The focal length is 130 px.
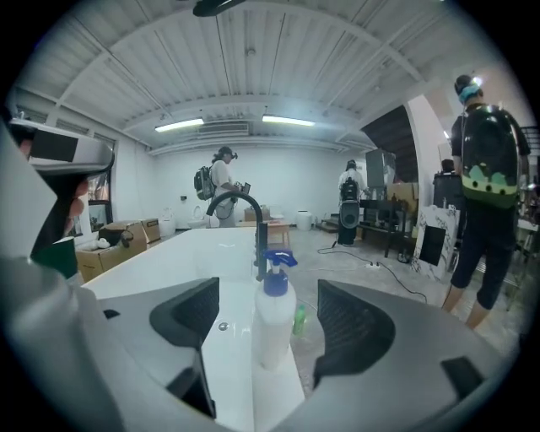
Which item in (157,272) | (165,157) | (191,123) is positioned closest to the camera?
(157,272)

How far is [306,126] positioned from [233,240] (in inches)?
135.59

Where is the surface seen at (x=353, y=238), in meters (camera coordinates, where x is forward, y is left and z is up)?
(2.091, -1.618, -0.386)

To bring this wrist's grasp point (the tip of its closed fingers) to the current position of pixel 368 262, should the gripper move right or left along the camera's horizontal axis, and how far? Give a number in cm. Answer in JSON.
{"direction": "right", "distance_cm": 136.3}

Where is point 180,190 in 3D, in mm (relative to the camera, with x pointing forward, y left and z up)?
(3339, 2604, 823)

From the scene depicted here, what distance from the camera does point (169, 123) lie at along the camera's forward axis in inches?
74.93

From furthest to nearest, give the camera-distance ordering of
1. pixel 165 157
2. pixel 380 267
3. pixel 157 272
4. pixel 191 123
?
pixel 165 157
pixel 191 123
pixel 380 267
pixel 157 272

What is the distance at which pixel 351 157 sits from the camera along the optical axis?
12.470 ft

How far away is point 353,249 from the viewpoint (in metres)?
1.89

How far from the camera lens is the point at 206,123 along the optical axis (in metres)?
2.38

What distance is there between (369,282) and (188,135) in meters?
4.70

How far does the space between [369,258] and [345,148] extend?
135.40 inches

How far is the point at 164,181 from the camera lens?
3232 millimetres

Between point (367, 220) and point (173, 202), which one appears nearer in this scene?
point (367, 220)

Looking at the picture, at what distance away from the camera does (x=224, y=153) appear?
156.2 cm

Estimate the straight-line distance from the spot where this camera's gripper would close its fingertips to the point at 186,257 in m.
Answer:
1.11

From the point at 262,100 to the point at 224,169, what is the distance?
1.63m

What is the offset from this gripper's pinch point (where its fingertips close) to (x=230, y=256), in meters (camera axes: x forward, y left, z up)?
(0.968, 0.314, -0.286)

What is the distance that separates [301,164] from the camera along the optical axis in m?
3.65

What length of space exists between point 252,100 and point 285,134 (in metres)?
1.81

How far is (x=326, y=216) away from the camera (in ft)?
13.03

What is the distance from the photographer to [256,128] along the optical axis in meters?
3.05

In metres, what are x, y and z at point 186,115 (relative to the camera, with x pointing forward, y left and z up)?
(2.062, 1.784, 2.260)

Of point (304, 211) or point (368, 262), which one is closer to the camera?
point (368, 262)

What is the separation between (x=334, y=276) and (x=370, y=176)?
2498 millimetres

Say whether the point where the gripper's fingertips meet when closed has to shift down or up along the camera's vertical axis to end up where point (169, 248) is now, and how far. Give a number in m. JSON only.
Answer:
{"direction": "down", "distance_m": 0.166}

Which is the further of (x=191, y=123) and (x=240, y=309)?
(x=191, y=123)
